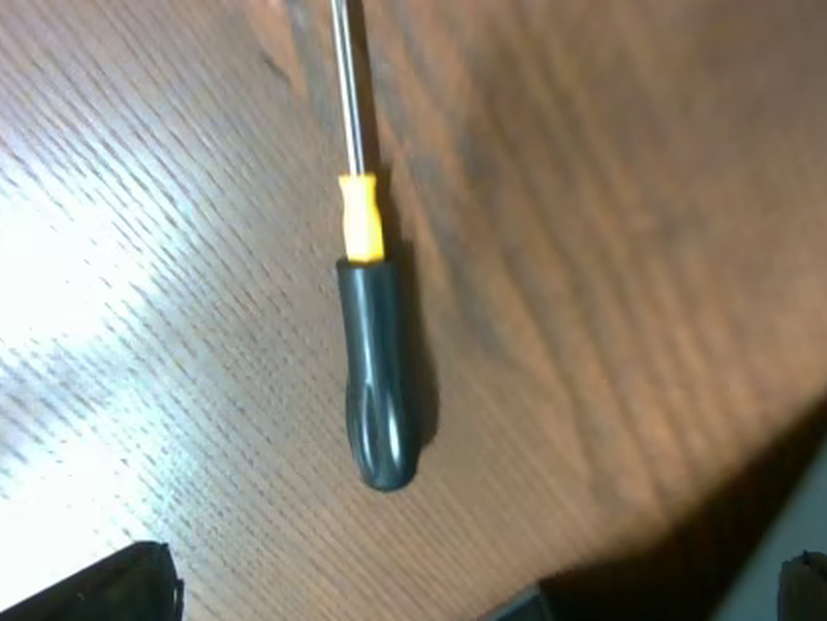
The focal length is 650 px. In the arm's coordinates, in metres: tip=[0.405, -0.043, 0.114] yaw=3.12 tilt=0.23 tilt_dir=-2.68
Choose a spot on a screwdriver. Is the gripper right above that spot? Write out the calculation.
Screwdriver: pixel (382, 422)
Where the gripper would land: (408, 348)
Offset right in the picture ≈ -0.010 m
Offset up in the picture ≈ -0.021 m
Picture right, in the arm's axes = (cos(yaw), sin(yaw)) = (cos(3.12), sin(3.12)) = (-1.000, 0.022)
Picture up, in the arm's axes = (-sin(yaw), cos(yaw)) = (-0.022, -1.000)
Move = offset right × picture right + offset up × picture up = -0.010 × (-1.000, 0.022) + (-0.021) × (-0.022, -1.000) = (0.010, 0.021) m
Target = tip + move = (0.405, -0.043) + (0.010, 0.021) = (0.415, -0.022) m
Length of the move = √(0.010² + 0.021²) = 0.023 m
Lined up (within 0.02 m)? 0.023 ≥ 0.02, so no
